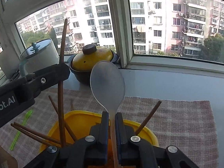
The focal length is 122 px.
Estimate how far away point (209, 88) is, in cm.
32.6
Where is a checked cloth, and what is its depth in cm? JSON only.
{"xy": [177, 115], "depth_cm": 28.0}
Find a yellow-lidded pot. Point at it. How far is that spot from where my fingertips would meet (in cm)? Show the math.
Where the fingertips would meet: at (110, 116), depth ≈ 12.9 cm
Yellow-lidded pot: at (93, 60), depth ≈ 37.6 cm
Ahead = object depth - fingertip depth = 37.6 - 12.9 = 24.7 cm
Right of the fingertips ≈ -5.3 cm
Down from the fingertips ≈ -10.8 cm
Total distance = sqrt(ahead^2 + right^2 + down^2) = sqrt(24.7^2 + (-5.3)^2 + (-10.8)^2) = 27.5 cm
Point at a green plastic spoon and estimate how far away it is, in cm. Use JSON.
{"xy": [28, 115], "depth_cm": 35.6}
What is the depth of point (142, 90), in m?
0.38
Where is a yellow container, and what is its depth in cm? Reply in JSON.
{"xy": [77, 119], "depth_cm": 17.8}
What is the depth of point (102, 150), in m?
0.07
